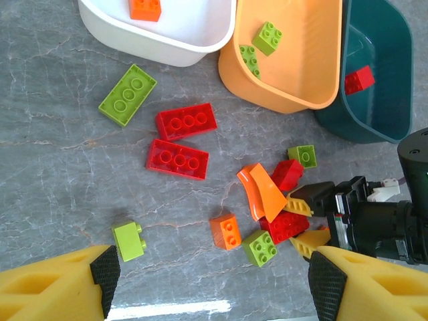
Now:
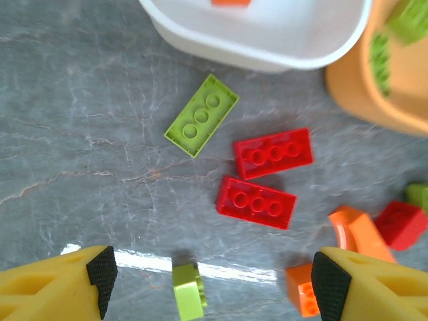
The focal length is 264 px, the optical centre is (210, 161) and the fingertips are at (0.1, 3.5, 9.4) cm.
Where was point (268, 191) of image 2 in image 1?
[186, 149]
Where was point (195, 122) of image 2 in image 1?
[123, 99]
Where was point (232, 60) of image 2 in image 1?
[149, 51]
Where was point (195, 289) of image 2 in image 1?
[135, 231]
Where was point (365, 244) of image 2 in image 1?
[263, 186]
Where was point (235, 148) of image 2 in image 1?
[157, 119]
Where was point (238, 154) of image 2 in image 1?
[160, 121]
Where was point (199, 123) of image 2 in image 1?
[127, 99]
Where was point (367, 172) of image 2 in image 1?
[258, 141]
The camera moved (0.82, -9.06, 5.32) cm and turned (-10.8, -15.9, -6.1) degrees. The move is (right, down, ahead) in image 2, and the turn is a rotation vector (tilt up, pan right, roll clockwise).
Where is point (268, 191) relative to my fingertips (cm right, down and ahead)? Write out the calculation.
Match in image 1: (186, 149)
Lens distortion: small
With the camera's turn undone = (186, 149) rotated by (10.8, 15.9, 6.1) degrees = (265, 99)
Parallax in y = 99 - 191 = -92 px
Pixels from centre = 99 - 161 = -62 px
Depth = (focal length * move down - pixels from centre * move ahead) / parallax = (264 * (-9.06) - (-62) * 5.32) / (-92) = (-2391.84 - (-329.84)) / (-92) = -2062 / (-92) = 22.4 cm
Right of the camera = (x - centre x) * depth / focal length = (268 - 210) * 22.4 / 264 = 4.9 cm
Down from the camera = (y - centre y) * depth / focal length = (191 - 161) * 22.4 / 264 = 2.5 cm
From the fingertips = (right, down, depth) - fingertips = (4.9, 2.5, 22.4) - (0.1, 3.5, 9.4) = (4.8, -1.0, 13.0) cm
Between the fingers? no
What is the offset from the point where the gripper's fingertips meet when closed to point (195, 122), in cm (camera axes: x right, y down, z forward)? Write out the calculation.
Match in image 1: (123, 99)
Lens distortion: small
With the camera's turn undone = (123, 99) rotated by (10.8, 15.9, 6.1) degrees = (206, 42)
Parallax in y = 42 - 122 = -80 px
Pixels from centre = 42 - 161 = -119 px
Depth = (focal length * move down - pixels from centre * move ahead) / parallax = (264 * (-9.06) - (-119) * 5.32) / (-80) = (-2391.84 - (-633.08)) / (-80) = -1758.76 / (-80) = 22.0 cm
Right of the camera = (x - centre x) * depth / focal length = (195 - 210) * 22.0 / 264 = -1.2 cm
Down from the camera = (y - centre y) * depth / focal length = (122 - 161) * 22.0 / 264 = -3.2 cm
From the fingertips = (right, down, depth) - fingertips = (-1.2, -3.2, 22.0) - (0.1, 3.5, 9.4) = (-1.3, -6.7, 12.6) cm
Between the fingers? no
